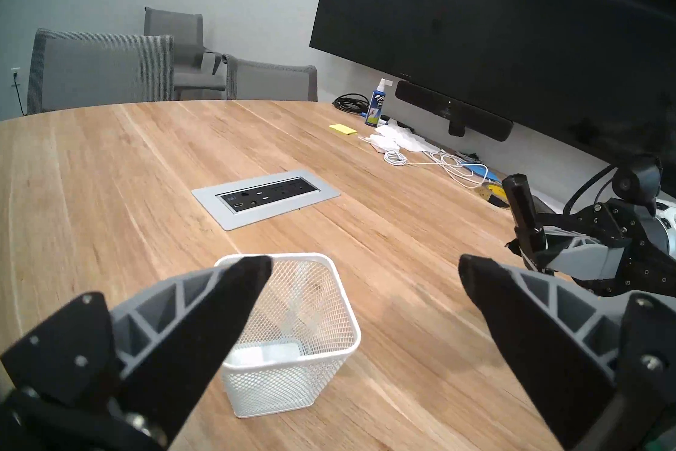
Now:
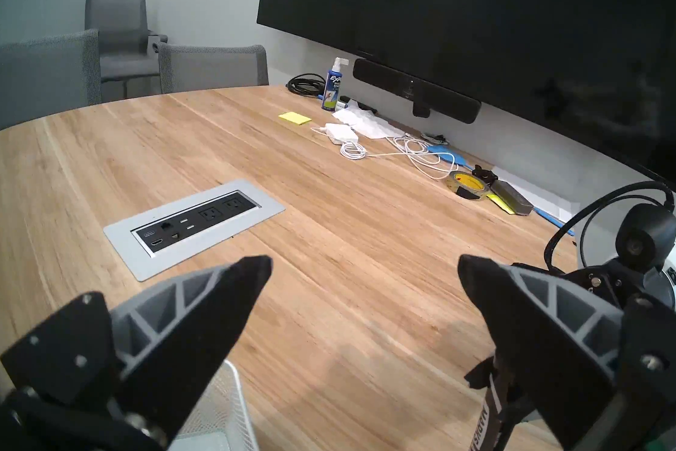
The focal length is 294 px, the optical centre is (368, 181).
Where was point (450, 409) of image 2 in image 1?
[484, 356]
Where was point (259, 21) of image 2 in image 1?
[312, 44]
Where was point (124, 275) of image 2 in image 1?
[212, 225]
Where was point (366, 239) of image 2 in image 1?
[409, 225]
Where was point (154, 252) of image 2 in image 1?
[236, 211]
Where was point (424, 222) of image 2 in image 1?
[459, 219]
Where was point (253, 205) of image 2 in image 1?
[314, 188]
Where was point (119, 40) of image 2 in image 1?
[176, 53]
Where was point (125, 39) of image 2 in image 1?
[182, 53]
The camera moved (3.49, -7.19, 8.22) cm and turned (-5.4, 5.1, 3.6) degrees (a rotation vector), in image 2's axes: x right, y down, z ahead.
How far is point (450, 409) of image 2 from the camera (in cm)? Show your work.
Match in image 1: (484, 356)
Lens distortion: too large to triangulate
Estimated depth ≈ 28.3 cm
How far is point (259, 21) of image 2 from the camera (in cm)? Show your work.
Match in image 1: (312, 44)
Lens distortion: too large to triangulate
Estimated depth ≈ 120.8 cm
